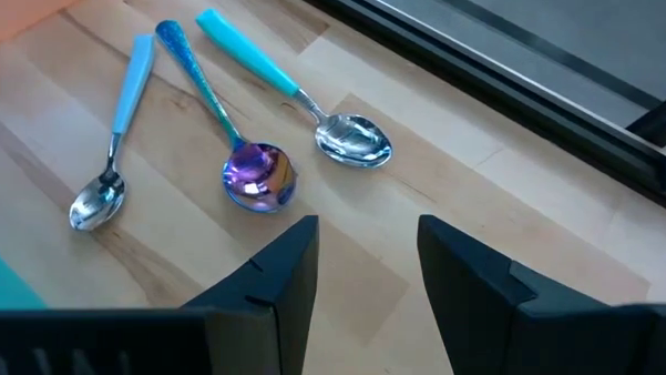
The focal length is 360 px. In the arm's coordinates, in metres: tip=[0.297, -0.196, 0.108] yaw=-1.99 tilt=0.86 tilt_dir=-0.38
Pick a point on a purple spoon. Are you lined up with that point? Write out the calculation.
Purple spoon: at (257, 173)
Where the gripper would land if lowered vertically: (370, 298)
Gap right in the picture: about -0.066 m
Gap up in the picture: about 0.066 m
Picture right, in the arm's axes = (cos(yaw), sin(yaw)) = (cos(-1.99), sin(-1.99)) = (-0.407, -0.913)
Picture up, in the arm's axes = (-sin(yaw), cos(yaw)) = (0.913, -0.407)
Move = gap right * picture right + gap up * picture up = -0.066 * (-0.407, -0.913) + 0.066 * (0.913, -0.407) = (0.087, 0.033) m
Target = tip + move = (0.297, -0.196) + (0.087, 0.033) = (0.384, -0.163) m
Distance to move = sqrt(0.087^2 + 0.033^2) = 0.093 m
Lined up (within 0.02 m)? 0.093 >= 0.02, so no
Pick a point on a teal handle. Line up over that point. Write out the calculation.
Teal handle: at (223, 32)
Where the gripper would land if lowered vertically: (370, 298)
Gap right in the picture: about -0.109 m
Gap up in the picture: about 0.195 m
Picture right, in the arm's axes = (cos(yaw), sin(yaw)) = (cos(-1.99), sin(-1.99)) = (-0.407, -0.913)
Picture up, in the arm's axes = (-sin(yaw), cos(yaw)) = (0.913, -0.407)
Move = gap right * picture right + gap up * picture up = -0.109 * (-0.407, -0.913) + 0.195 * (0.913, -0.407) = (0.222, 0.020) m
Target = tip + move = (0.297, -0.196) + (0.222, 0.020) = (0.519, -0.176) m
Distance to move = sqrt(0.222^2 + 0.020^2) = 0.223 m
Lined up before moving (within 0.02 m)? 0.223 >= 0.02, so no
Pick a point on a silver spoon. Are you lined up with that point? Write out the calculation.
Silver spoon: at (96, 203)
Where the gripper would land if lowered vertically: (370, 298)
Gap right in the picture: about -0.167 m
Gap up in the picture: about 0.054 m
Picture right, in the arm's axes = (cos(yaw), sin(yaw)) = (cos(-1.99), sin(-1.99)) = (-0.407, -0.913)
Picture up, in the arm's axes = (-sin(yaw), cos(yaw)) = (0.913, -0.407)
Move = gap right * picture right + gap up * picture up = -0.167 * (-0.407, -0.913) + 0.054 * (0.913, -0.407) = (0.117, 0.130) m
Target = tip + move = (0.297, -0.196) + (0.117, 0.130) = (0.414, -0.066) m
Distance to move = sqrt(0.117^2 + 0.130^2) = 0.175 m
Lined up (within 0.02 m)? 0.175 >= 0.02, so no
